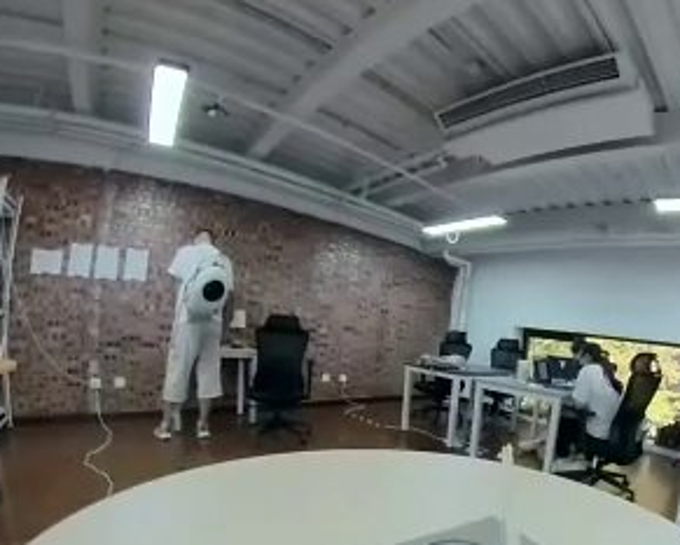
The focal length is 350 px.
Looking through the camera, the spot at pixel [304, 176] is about 4.10 m away.
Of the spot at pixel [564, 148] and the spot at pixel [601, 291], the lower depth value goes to the spot at pixel [564, 148].
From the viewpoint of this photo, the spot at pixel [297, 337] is 3.45 m away.
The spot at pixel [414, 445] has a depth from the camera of 2.93 m.
